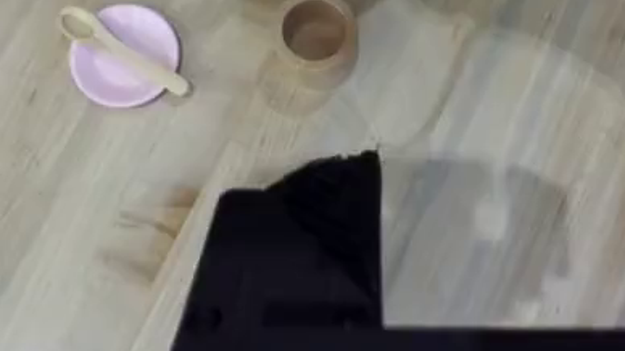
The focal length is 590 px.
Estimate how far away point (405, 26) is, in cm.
46.0
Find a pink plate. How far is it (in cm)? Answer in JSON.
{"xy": [108, 82], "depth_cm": 43.7}
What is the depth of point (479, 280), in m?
0.43
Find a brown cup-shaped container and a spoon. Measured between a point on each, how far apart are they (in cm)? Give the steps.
Brown cup-shaped container: at (316, 45), depth ≈ 43.0 cm
Spoon: at (84, 29), depth ≈ 43.6 cm
Difference in the image plane ≈ 17.3 cm
Depth difference = 43.6 - 43.0 = 0.6 cm
Straight-line distance = sqrt(difference in the image plane^2 + depth difference^2) = sqrt(17.3^2 + 0.6^2) = 17.3 cm
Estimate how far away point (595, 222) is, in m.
0.44
